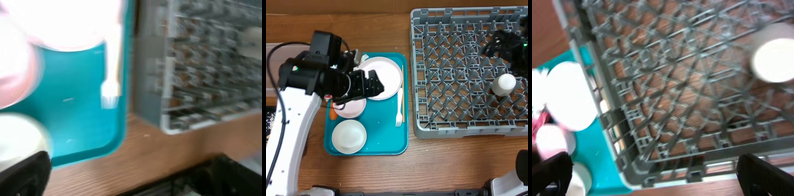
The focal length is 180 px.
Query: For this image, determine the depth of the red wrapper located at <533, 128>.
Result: Maybe 51 centimetres.
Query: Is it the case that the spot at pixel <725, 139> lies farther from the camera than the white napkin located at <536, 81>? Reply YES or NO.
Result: NO
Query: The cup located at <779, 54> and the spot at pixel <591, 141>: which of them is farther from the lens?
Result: The spot at pixel <591, 141>, by depth.
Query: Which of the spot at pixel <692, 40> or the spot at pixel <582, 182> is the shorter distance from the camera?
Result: The spot at pixel <692, 40>.
